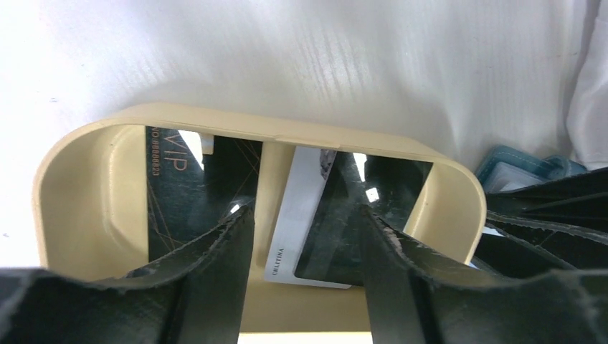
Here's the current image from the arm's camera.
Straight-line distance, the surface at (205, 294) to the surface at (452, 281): 5.9 centimeters.
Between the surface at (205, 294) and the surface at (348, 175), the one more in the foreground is the surface at (205, 294).
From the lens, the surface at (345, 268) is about 17.9 centimeters away.
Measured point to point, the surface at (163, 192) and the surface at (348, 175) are 9.1 centimeters apart.
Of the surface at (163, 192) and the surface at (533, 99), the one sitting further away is the surface at (533, 99).
